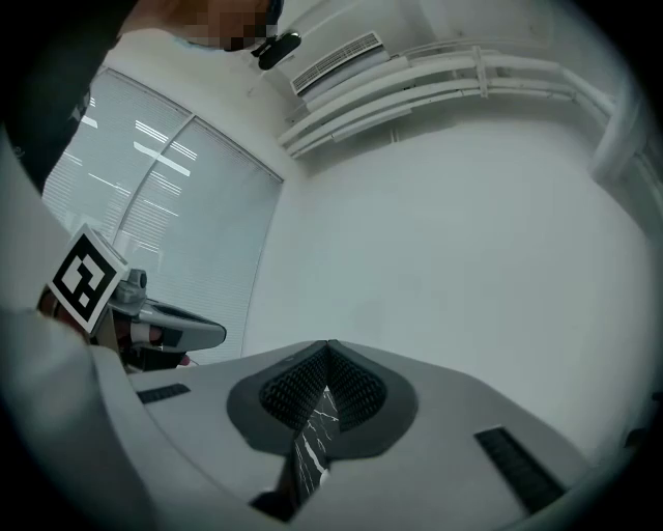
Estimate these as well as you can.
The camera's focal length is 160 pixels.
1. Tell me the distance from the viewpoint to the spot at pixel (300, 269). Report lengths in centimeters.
approximately 132.5 cm
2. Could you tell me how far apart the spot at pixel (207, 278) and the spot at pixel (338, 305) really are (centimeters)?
approximately 96.5 cm
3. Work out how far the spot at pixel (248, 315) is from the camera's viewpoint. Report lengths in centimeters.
approximately 119.3 cm
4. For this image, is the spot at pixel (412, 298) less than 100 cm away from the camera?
yes
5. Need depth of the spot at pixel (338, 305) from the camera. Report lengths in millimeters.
approximately 1035 mm
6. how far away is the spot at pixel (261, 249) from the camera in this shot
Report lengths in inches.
approximately 52.9 in
